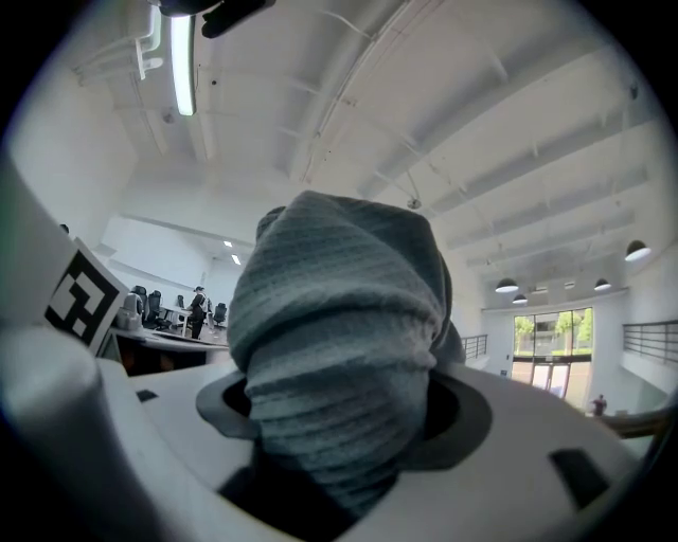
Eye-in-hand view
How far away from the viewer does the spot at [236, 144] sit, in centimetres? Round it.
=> I'd estimate 167 centimetres.
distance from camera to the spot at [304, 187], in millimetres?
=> Around 2387 millimetres.
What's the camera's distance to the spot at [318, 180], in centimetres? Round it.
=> Looks like 251 centimetres.
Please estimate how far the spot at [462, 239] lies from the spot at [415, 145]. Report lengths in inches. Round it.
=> Looks like 122 inches.
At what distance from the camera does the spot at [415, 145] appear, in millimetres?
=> Somewhere near 1742 millimetres.
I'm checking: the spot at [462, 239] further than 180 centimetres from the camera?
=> Yes.
